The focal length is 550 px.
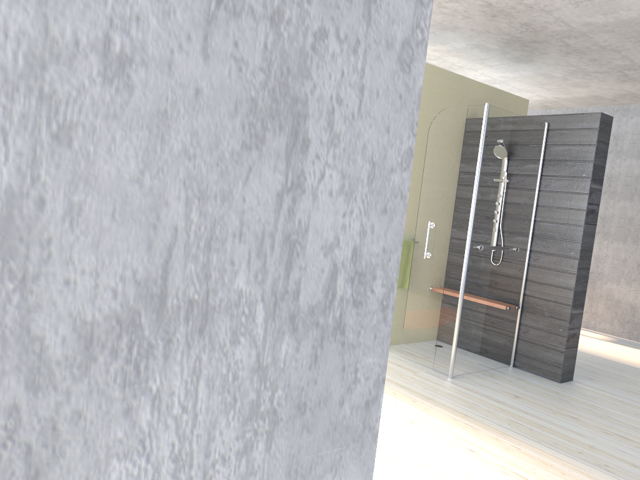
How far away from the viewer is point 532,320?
462 cm

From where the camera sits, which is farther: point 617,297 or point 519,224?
point 617,297

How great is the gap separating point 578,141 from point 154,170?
474 cm

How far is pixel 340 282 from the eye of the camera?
0.27 metres

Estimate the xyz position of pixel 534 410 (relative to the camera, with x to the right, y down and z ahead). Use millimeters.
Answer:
(1443, 1145, 3726)

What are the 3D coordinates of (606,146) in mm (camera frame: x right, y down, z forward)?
(2261, -737, 4372)

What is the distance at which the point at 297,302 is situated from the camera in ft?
0.83

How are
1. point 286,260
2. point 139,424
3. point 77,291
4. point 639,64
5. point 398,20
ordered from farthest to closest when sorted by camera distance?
point 639,64 → point 398,20 → point 286,260 → point 139,424 → point 77,291

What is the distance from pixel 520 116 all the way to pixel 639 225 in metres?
3.17

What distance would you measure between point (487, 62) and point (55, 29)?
5863 mm

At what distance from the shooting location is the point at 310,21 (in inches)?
9.3

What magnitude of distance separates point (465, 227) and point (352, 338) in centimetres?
403

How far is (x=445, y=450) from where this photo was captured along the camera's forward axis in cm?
294

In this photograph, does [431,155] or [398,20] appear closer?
[398,20]

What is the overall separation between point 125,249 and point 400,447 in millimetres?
2963

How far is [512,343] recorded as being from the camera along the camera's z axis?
468cm

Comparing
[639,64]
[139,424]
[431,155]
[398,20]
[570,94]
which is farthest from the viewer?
[570,94]

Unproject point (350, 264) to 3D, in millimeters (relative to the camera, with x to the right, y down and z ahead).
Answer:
(15, 12, 270)

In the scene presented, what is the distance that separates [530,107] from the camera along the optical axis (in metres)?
7.42

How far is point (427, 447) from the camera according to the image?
2.95 m

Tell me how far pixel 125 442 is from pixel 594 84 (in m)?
6.61

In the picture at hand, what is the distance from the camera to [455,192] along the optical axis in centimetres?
424

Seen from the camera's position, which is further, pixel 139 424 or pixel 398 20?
pixel 398 20
